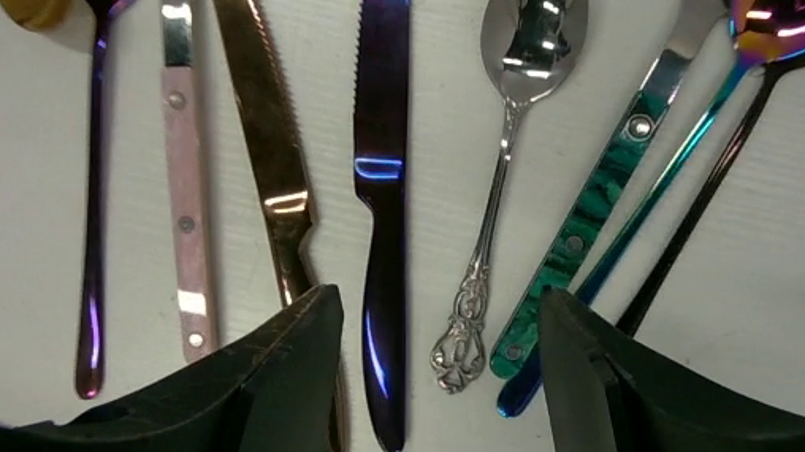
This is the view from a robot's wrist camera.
Query: With left and right reversed by mistake, which of the dark blue knife at pixel [384, 40] or the silver spoon at pixel [539, 5] would be picked as 'the one on the right'?
Result: The dark blue knife.
Query: If I poke the right side of the dark blue knife at pixel [384, 40], as seen in the image, does it move closer to the silver spoon at pixel [539, 5]?
Result: No.
